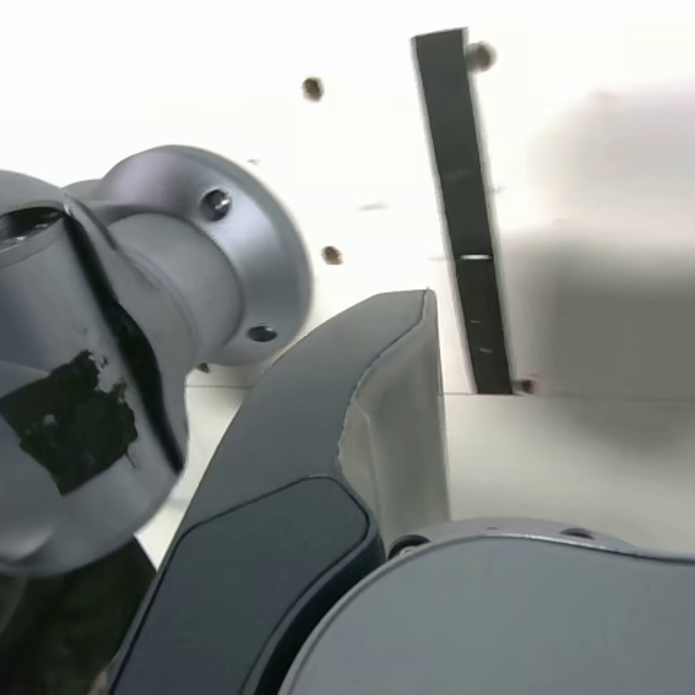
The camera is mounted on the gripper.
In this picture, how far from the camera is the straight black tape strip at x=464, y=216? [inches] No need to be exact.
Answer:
9 in
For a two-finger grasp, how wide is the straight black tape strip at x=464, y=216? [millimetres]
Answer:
19 mm
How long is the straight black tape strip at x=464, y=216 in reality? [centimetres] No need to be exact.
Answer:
15 cm
